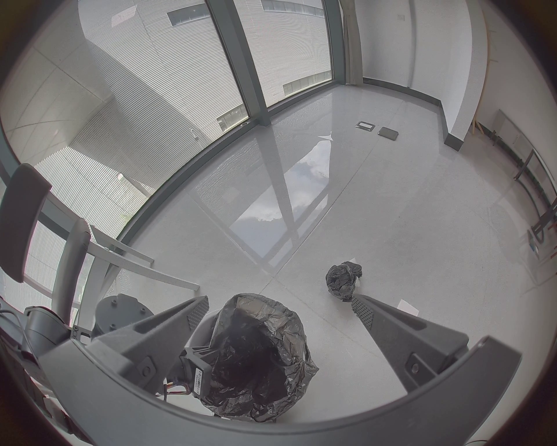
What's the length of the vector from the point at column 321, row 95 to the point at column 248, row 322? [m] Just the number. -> 1.942
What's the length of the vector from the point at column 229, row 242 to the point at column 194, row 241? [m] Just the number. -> 0.192
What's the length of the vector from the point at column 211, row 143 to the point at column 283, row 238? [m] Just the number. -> 0.931
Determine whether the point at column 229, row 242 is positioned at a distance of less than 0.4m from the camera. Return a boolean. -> false
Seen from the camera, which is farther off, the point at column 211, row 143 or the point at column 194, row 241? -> point at column 211, row 143
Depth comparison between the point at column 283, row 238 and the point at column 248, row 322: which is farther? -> point at column 283, row 238
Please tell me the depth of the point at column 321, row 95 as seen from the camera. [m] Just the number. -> 1.281
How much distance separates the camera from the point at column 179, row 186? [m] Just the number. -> 0.898
